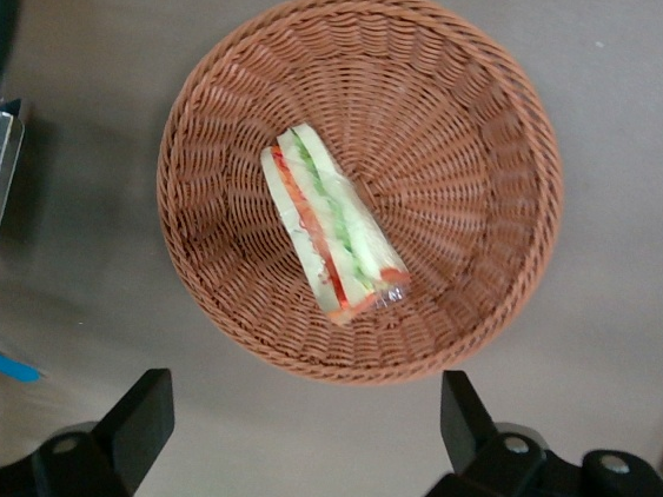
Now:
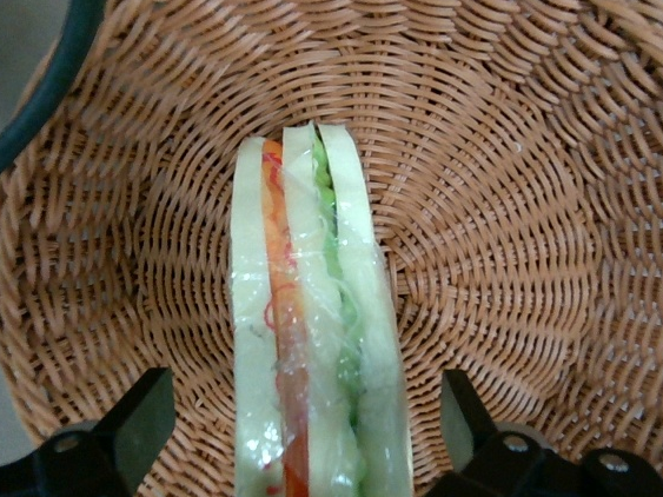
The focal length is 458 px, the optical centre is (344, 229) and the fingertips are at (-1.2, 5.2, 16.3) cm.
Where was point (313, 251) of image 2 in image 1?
[310, 189]
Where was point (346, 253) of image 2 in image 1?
[325, 183]
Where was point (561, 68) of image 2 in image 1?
[447, 67]
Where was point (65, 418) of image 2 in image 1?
[217, 301]
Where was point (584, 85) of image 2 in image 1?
[460, 75]
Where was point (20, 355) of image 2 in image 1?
[191, 273]
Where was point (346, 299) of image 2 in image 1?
[330, 202]
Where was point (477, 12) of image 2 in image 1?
[397, 42]
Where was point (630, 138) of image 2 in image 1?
[489, 102]
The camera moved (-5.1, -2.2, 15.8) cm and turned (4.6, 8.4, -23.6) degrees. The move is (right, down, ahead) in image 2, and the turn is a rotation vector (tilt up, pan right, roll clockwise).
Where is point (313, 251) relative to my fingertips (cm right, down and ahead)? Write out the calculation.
Match in image 1: (310, 189)
Lens distortion: small
With the camera's turn undone = (310, 189) rotated by (-4.6, -8.4, 23.6) degrees = (255, 200)
Shift in x = 255 - 313 = -58 px
Pixels from centre = 255 - 344 = -89 px
Depth = (focal length · move right - pixels from centre · move ahead) / shift = (458 · (-5.1) - (-89) · 15.8) / (-58) = (-2335.8 - (-1406.2)) / (-58) = -929.6 / (-58) = 16.0 cm
Right of the camera = (x - centre x) · depth / focal length = (313 - 344) · 16.0 / 458 = -1.1 cm
Down from the camera = (y - centre y) · depth / focal length = (251 - 229) · 16.0 / 458 = 0.8 cm
From the fingertips = (right, down, depth) - fingertips = (-1.1, 0.8, 16.0) - (-1.2, 5.2, 16.3) = (0.1, -4.4, -0.3) cm
If I closed now, would that point be between the fingertips? no
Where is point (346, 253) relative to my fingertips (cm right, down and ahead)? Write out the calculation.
Match in image 1: (325, 183)
Lens distortion: small
With the camera's turn undone = (325, 183) rotated by (-4.6, -8.4, 23.6) degrees = (272, 201)
Shift in x = 272 - 346 = -74 px
Pixels from centre = 272 - 344 = -72 px
Depth = (focal length · move right - pixels from centre · move ahead) / shift = (458 · (-5.1) - (-72) · 15.8) / (-74) = (-2335.8 - (-1137.6)) / (-74) = -1198.2 / (-74) = 16.2 cm
Right of the camera = (x - centre x) · depth / focal length = (346 - 344) · 16.2 / 458 = 0.1 cm
Down from the camera = (y - centre y) · depth / focal length = (253 - 229) · 16.2 / 458 = 0.8 cm
From the fingertips = (right, down, depth) - fingertips = (0.1, 0.8, 16.2) - (-1.2, 5.2, 16.3) = (1.3, -4.4, -0.1) cm
If I closed now, would that point be between the fingertips? no
